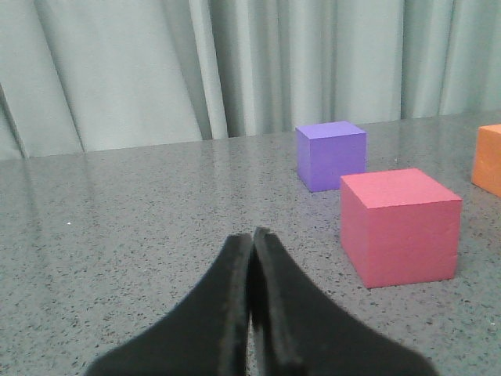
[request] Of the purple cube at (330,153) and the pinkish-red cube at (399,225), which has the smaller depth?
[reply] the pinkish-red cube
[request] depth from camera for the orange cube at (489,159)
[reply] 37 centimeters
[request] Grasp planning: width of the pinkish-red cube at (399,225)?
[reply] 8 centimeters
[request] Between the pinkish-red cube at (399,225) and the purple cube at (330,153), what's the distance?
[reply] 16 centimeters
